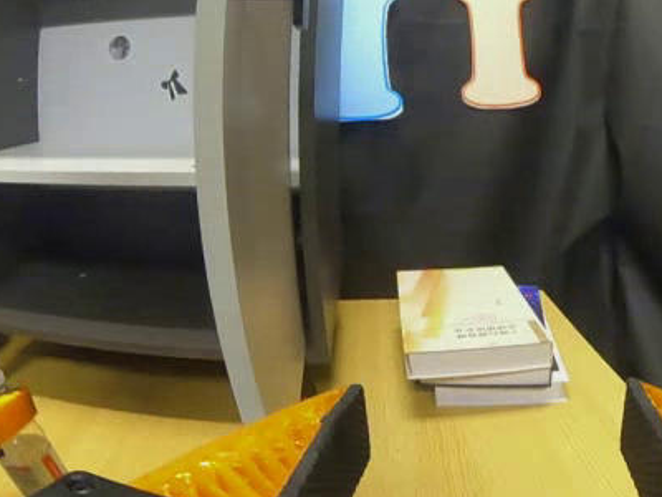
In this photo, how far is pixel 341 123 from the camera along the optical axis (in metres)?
0.90

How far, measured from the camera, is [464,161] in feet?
3.12

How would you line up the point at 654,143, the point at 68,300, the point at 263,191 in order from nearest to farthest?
the point at 263,191 < the point at 68,300 < the point at 654,143

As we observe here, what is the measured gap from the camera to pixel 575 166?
0.97 meters

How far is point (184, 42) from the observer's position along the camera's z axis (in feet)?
2.25

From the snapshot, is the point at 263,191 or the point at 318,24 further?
the point at 318,24

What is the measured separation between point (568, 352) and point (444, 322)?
247 mm

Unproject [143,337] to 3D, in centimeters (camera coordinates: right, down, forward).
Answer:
(-24.1, 12.9, 61.9)

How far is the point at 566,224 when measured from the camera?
1008 millimetres

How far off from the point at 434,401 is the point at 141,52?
26.70 inches

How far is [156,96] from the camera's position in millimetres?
715

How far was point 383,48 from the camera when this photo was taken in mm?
830

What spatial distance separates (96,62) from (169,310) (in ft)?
1.38

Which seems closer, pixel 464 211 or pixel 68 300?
pixel 68 300

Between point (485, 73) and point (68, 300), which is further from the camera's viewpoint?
point (485, 73)

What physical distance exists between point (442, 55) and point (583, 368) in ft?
2.19

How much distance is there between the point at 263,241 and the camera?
35.0cm

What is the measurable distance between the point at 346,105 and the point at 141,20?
37.7 cm

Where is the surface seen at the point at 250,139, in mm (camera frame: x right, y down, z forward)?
(-49, -70, 302)

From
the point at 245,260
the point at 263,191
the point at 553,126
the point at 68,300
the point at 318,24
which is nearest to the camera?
the point at 245,260

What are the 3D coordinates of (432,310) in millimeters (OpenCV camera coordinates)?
(128, 92, 665)

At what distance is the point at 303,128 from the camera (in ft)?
1.51

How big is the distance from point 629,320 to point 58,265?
3.654 feet
